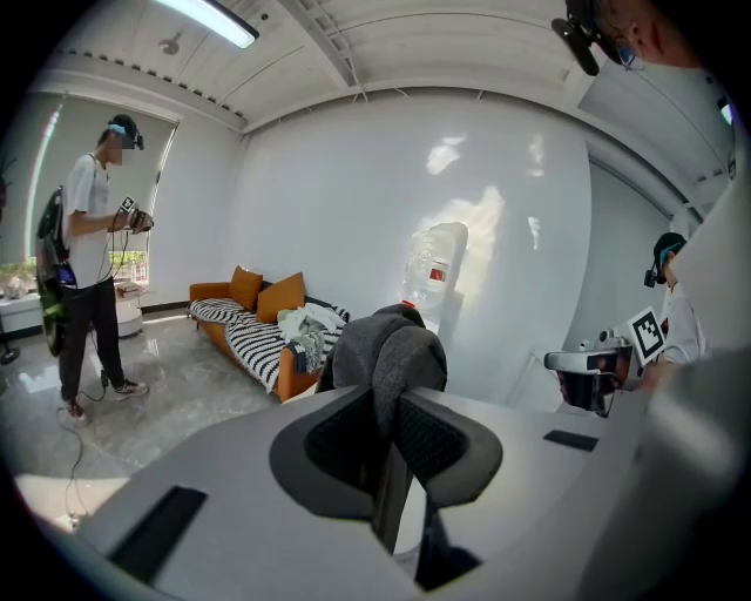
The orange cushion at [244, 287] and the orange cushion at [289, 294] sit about 0.632 meters from each other.
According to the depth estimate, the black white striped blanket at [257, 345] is 1.035 meters from the camera.
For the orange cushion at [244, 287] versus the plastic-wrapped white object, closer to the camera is the plastic-wrapped white object.
